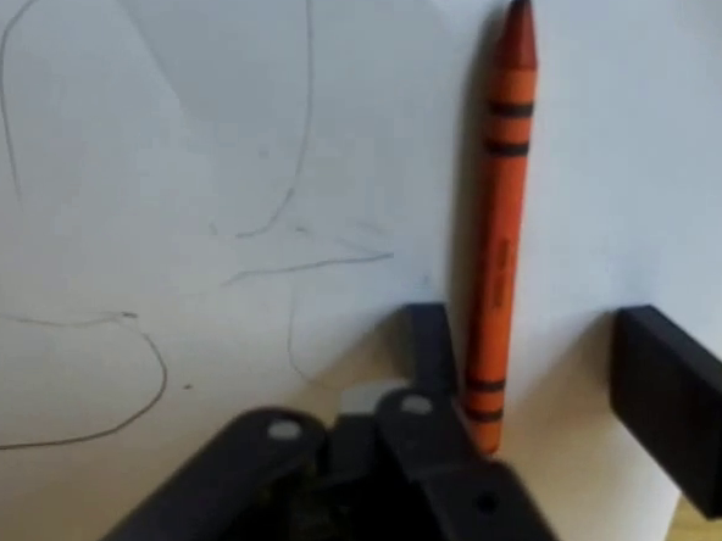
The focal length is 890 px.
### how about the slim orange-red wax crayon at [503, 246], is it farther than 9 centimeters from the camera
yep

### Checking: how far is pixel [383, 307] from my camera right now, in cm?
about 17.1 centimeters

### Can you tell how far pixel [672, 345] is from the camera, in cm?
about 14.9 centimeters

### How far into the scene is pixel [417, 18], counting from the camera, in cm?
about 14.9 centimeters

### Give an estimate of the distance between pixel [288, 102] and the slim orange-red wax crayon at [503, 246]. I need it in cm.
about 4.5 centimeters

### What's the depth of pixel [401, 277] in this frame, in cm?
about 16.8 centimeters

